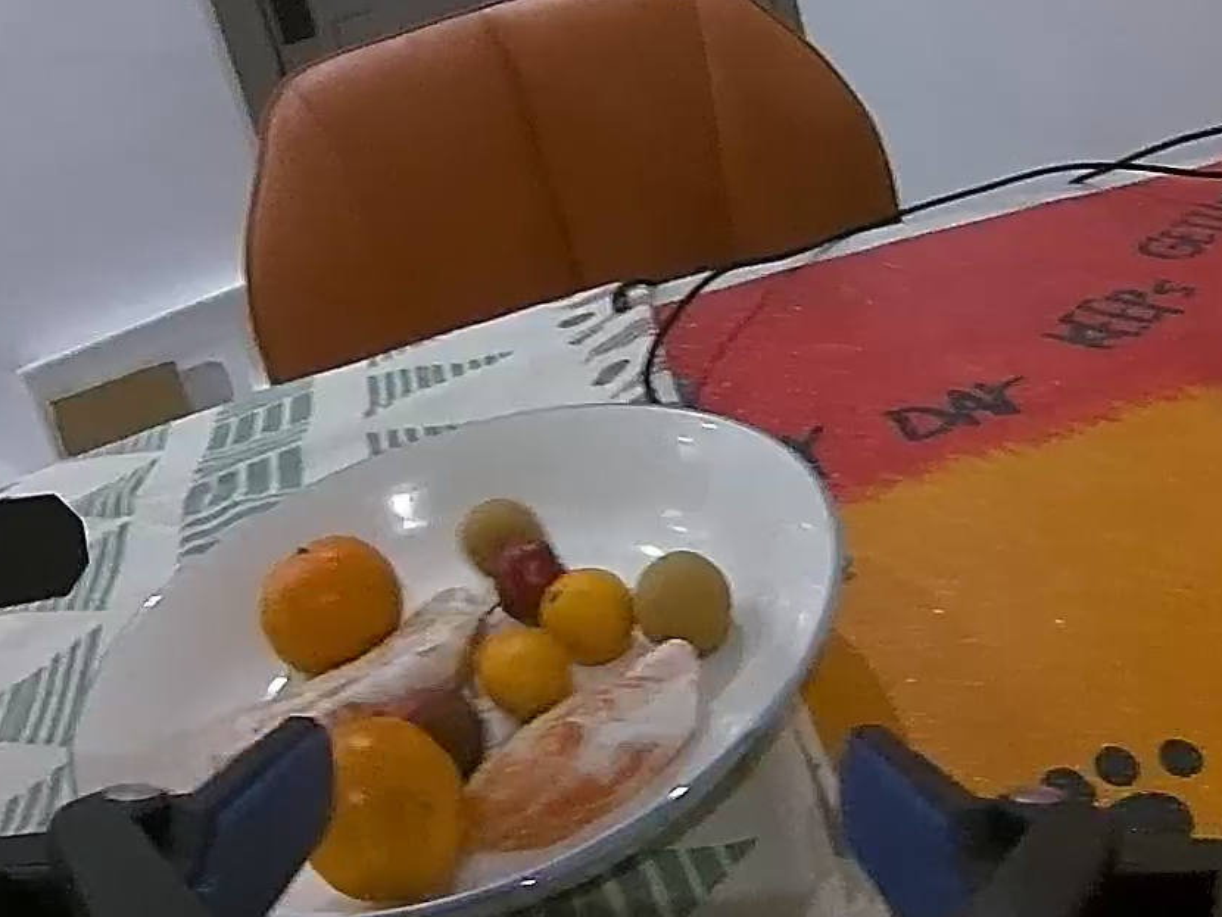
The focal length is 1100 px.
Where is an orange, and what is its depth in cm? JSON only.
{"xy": [332, 596], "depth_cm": 31.0}
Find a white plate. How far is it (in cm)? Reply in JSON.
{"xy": [619, 483], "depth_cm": 33.5}
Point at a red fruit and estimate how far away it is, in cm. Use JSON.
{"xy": [520, 576], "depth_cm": 30.9}
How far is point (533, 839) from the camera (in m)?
0.230
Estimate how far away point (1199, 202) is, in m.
0.494
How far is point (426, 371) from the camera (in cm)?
53.7
